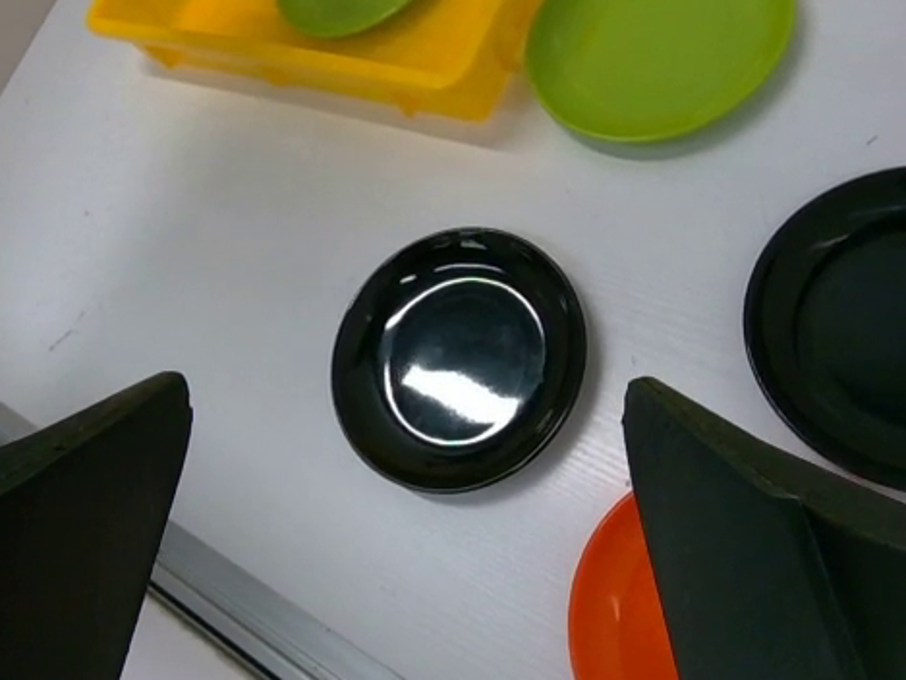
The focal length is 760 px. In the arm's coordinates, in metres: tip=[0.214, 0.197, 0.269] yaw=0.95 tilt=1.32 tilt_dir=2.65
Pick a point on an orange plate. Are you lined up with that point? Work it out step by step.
Orange plate: pixel (619, 638)
Where the gripper would land if lowered vertically: (656, 533)
Error right in the picture ≈ -0.020 m
Error up in the picture ≈ -0.045 m
Picture right, in the arm's axes = (cos(yaw), sin(yaw)) = (cos(0.95), sin(0.95)) = (0.582, 0.813)
Picture up, in the arm's axes = (-sin(yaw), cos(yaw)) = (-0.813, 0.582)
Move = error right × picture right + error up × picture up = -0.020 × (0.582, 0.813) + (-0.045) × (-0.813, 0.582) = (0.025, -0.042) m
Goal = tip + move = (0.214, 0.197) + (0.025, -0.042) = (0.239, 0.155) m
Distance to move = √(0.025² + (-0.042)²) = 0.049 m
Lined up (within 0.02 m)? 0.049 ≥ 0.02, so no
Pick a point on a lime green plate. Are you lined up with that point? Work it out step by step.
Lime green plate: pixel (667, 26)
Where the gripper would land if lowered vertically: (656, 533)
Error right in the picture ≈ 0.041 m
Error up in the picture ≈ 0.284 m
Picture right, in the arm's axes = (cos(yaw), sin(yaw)) = (cos(0.95), sin(0.95)) = (0.582, 0.813)
Picture up, in the arm's axes = (-sin(yaw), cos(yaw)) = (-0.813, 0.582)
Move = error right × picture right + error up × picture up = 0.041 × (0.582, 0.813) + 0.284 × (-0.813, 0.582) = (-0.207, 0.199) m
Goal = tip + move = (0.214, 0.197) + (-0.207, 0.199) = (0.007, 0.396) m
Distance to move = √((-0.207)² + 0.199²) = 0.287 m
Lined up (within 0.02 m)? 0.287 ≥ 0.02, so no
